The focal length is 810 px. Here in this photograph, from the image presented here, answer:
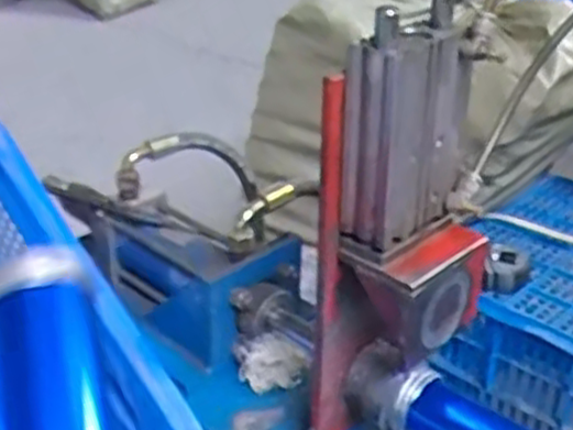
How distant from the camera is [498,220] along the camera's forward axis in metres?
1.24

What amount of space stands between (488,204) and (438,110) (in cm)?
69.4

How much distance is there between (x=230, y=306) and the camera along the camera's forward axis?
737 mm

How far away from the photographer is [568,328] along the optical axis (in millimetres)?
1046

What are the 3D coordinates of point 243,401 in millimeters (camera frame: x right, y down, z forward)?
(-39, 171, 744)

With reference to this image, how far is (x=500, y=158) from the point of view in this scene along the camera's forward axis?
43.00 inches

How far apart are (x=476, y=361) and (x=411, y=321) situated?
617mm

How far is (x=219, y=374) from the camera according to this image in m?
0.76

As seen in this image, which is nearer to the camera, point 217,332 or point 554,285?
point 217,332

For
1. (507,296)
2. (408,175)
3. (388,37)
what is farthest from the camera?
(507,296)

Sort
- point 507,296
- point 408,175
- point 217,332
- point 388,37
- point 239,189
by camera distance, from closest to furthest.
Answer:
1. point 388,37
2. point 408,175
3. point 217,332
4. point 239,189
5. point 507,296

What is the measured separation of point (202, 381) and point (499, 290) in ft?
1.64

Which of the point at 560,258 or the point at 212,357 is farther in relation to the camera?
the point at 560,258

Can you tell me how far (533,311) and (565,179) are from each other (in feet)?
1.40

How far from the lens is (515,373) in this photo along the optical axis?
3.622ft

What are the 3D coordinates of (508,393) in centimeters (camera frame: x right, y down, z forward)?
(30.3, 24.3, 112.1)

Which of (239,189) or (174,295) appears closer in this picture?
(174,295)

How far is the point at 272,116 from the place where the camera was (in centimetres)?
137.6

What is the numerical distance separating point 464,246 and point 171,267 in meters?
0.33

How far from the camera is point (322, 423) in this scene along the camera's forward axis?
2.164 ft

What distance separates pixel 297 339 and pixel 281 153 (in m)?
0.74

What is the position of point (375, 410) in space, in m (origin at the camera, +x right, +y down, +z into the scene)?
(0.069, 0.153, 0.637)

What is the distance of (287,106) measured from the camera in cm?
133.2
